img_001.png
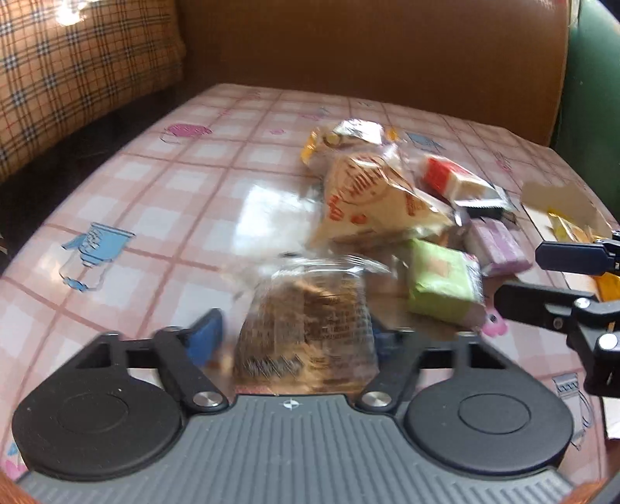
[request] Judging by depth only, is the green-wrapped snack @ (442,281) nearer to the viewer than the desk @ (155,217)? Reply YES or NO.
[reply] YES.
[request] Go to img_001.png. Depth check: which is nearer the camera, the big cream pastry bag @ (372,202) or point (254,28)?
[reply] big cream pastry bag @ (372,202)
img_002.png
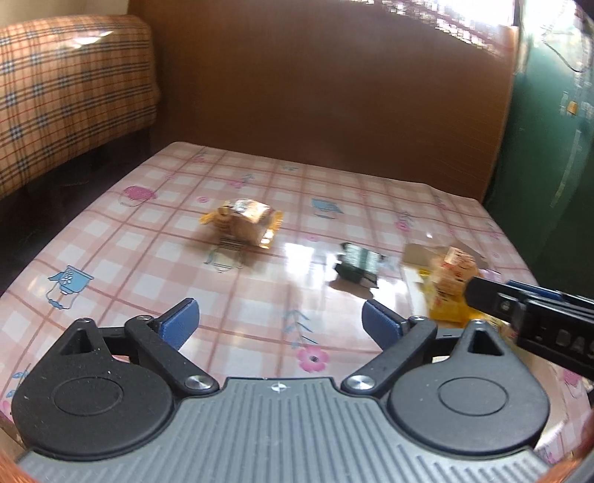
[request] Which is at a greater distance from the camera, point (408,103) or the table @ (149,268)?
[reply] point (408,103)
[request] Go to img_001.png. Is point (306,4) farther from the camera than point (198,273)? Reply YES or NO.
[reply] YES.
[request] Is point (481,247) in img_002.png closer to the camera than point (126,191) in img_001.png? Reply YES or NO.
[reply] NO.
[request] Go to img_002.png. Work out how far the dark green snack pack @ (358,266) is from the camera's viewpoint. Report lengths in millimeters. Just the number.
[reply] 355
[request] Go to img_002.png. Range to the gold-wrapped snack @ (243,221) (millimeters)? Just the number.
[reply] 374
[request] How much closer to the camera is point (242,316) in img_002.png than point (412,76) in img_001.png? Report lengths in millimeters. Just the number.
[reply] 509
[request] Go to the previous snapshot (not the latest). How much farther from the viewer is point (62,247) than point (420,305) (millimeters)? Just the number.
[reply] 27
